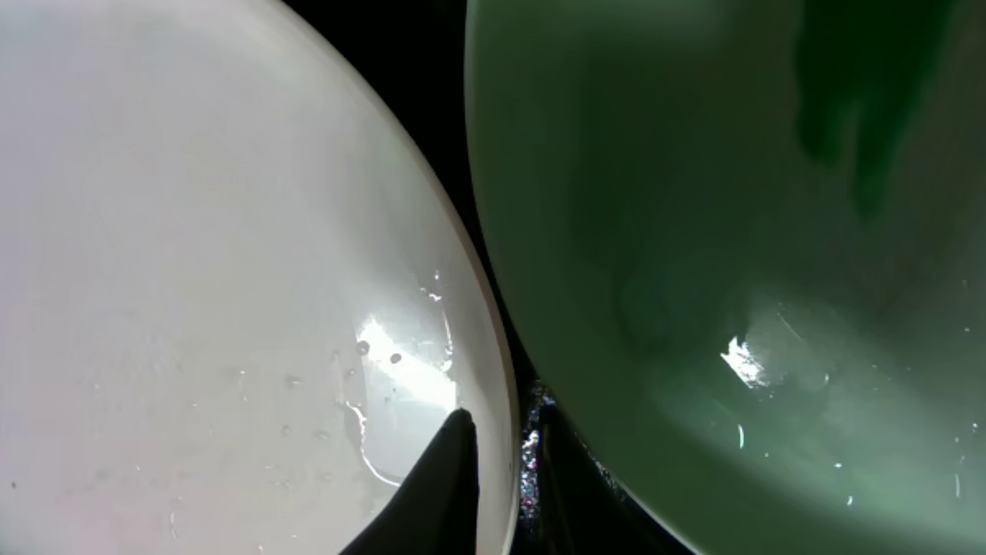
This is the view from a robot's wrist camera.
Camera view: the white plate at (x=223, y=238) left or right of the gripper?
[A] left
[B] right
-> [A] left
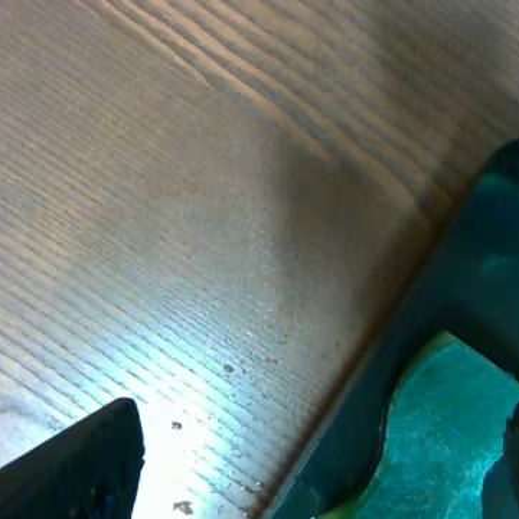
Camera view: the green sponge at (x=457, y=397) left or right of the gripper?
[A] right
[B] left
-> [A] right
